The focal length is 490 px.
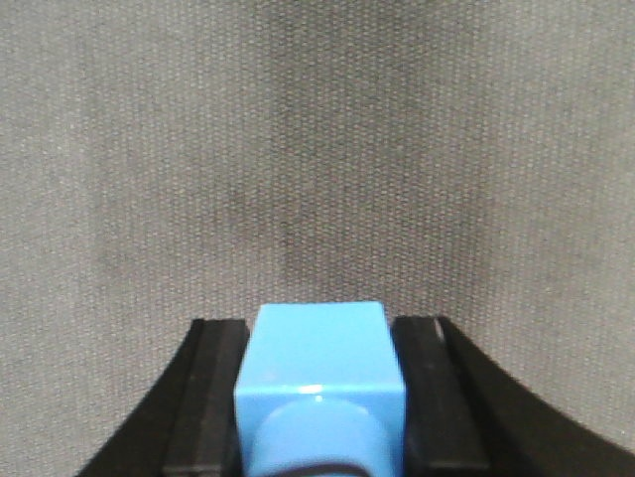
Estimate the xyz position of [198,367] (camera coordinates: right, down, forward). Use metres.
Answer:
(-0.021, 0.026, 0.090)

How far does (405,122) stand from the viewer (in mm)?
154

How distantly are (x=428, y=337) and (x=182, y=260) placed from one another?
0.094m

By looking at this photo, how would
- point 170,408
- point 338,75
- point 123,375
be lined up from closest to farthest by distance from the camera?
point 170,408
point 338,75
point 123,375

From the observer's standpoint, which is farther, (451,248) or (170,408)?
(451,248)

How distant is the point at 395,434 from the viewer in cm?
8.0

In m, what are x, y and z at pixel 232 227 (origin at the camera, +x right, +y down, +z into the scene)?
(-0.027, 0.001, 0.161)

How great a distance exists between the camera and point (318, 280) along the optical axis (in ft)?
0.540

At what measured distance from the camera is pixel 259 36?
5.92 inches

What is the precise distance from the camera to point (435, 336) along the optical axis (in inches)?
3.84

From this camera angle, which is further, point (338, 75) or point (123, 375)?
point (123, 375)

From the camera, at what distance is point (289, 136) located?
0.154m

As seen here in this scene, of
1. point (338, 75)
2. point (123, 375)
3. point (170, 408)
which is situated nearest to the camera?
point (170, 408)

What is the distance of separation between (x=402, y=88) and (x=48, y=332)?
14.4 cm

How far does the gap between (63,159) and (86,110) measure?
1.8 centimetres

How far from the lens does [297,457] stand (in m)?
0.071

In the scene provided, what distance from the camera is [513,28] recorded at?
5.79 inches

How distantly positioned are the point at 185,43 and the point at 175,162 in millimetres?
37

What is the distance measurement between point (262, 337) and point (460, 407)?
0.038 m

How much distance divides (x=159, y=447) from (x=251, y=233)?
0.095 meters

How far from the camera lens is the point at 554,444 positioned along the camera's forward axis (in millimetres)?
65

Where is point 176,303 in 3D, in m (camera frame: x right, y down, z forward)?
(-0.046, 0.027, 0.165)

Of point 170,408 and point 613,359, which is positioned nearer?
point 170,408
